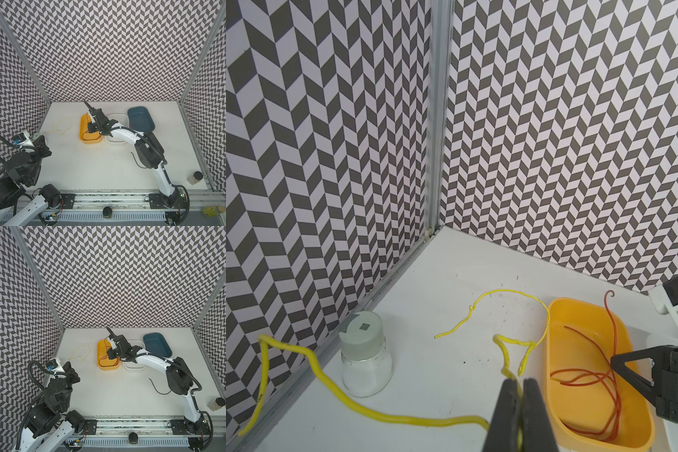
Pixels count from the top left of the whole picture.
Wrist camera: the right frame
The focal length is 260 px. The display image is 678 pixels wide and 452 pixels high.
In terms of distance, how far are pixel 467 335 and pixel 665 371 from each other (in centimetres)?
32.2

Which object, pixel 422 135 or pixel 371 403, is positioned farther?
pixel 422 135

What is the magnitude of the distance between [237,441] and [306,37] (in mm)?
442

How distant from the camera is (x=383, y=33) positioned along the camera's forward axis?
45.6 centimetres

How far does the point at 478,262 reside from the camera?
2.186 ft

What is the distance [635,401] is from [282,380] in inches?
21.03

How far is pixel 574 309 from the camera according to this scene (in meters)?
0.49

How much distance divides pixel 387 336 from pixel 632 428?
1.409 feet

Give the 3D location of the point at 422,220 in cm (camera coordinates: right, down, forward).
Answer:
(-7.3, -1.0, 79.0)

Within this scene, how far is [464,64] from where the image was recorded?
0.63 meters

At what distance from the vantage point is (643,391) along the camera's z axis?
242 mm

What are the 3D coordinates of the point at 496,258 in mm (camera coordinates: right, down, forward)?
(130, 87, 695)

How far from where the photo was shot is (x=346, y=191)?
482 mm

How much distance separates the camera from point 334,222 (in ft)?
1.58

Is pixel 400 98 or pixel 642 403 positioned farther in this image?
pixel 400 98

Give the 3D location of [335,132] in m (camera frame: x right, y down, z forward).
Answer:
(-0.157, -0.122, 0.427)

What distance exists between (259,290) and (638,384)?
49.1 cm

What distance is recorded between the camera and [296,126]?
37.2 centimetres

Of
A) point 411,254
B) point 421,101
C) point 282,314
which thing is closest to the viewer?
point 282,314

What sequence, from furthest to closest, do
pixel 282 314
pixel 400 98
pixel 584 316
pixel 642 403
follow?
1. pixel 400 98
2. pixel 584 316
3. pixel 282 314
4. pixel 642 403

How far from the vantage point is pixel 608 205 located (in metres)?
0.60

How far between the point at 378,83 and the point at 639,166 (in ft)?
1.85

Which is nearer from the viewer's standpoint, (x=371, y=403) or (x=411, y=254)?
(x=371, y=403)
